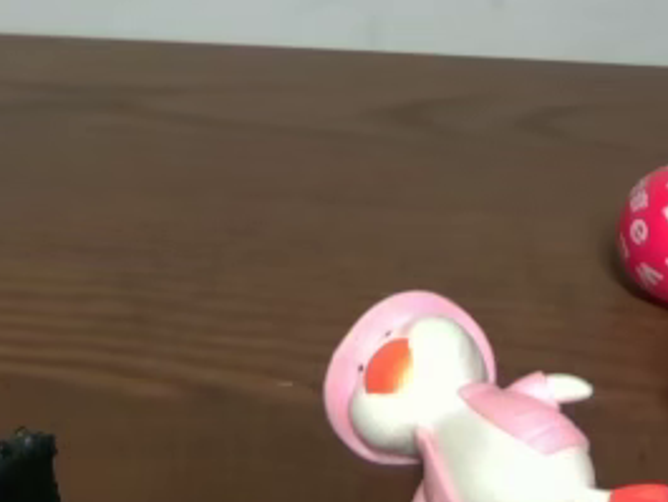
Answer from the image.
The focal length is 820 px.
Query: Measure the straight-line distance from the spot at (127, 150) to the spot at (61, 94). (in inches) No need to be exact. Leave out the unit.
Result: 4
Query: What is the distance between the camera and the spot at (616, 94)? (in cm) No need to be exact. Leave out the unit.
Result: 54
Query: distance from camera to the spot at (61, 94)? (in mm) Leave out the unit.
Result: 556
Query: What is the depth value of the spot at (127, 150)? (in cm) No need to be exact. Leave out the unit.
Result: 50
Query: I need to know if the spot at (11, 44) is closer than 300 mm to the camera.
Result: No.
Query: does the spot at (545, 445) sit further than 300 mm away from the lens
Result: No.
